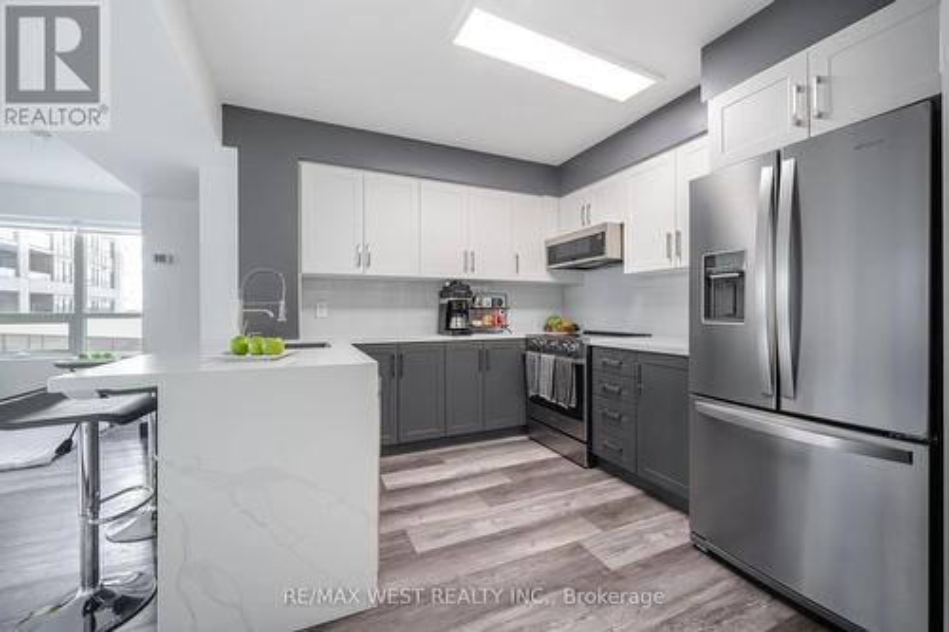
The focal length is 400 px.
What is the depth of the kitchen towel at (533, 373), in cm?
341.4
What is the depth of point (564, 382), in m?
3.031
